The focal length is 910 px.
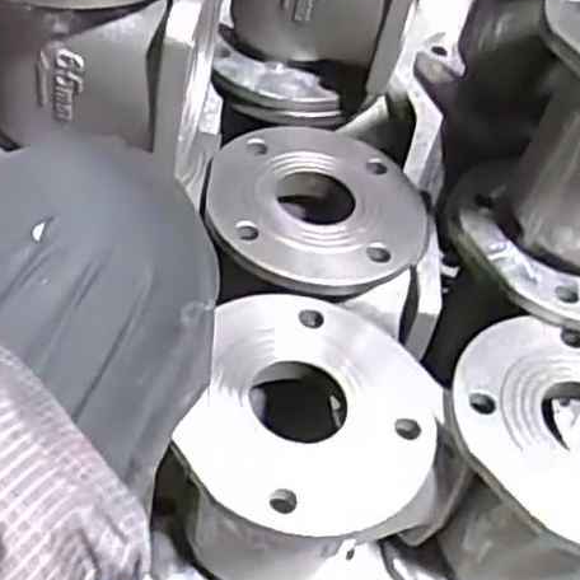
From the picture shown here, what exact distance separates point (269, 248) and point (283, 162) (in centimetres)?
9.9

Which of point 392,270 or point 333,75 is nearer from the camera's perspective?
point 392,270

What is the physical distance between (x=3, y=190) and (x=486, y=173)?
1.769 ft

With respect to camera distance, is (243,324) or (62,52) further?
(243,324)

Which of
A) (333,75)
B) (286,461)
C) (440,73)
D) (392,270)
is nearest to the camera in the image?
(286,461)

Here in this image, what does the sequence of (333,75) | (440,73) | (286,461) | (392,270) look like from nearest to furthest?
(286,461)
(392,270)
(333,75)
(440,73)

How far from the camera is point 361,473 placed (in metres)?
0.575

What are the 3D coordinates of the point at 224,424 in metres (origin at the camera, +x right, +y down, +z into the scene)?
(-0.043, 0.087, 0.593)

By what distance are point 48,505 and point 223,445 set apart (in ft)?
1.195

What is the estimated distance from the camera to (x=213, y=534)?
0.633 metres

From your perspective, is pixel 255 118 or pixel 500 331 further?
pixel 255 118

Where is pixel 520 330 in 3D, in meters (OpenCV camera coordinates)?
(0.165, 0.028, 0.677)

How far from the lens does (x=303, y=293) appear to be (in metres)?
0.666

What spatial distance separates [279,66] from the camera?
0.801m

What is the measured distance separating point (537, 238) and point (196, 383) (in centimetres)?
39.3

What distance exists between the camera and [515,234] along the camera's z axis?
2.341 ft

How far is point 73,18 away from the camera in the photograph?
0.577 meters

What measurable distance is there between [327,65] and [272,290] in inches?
9.29

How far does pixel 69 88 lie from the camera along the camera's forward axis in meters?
0.598

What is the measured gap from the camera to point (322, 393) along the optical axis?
0.665 m

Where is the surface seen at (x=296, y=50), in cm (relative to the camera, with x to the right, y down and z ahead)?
(0.6, -21.0, 78.7)

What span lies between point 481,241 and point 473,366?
0.102 metres

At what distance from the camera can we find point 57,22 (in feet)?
1.905
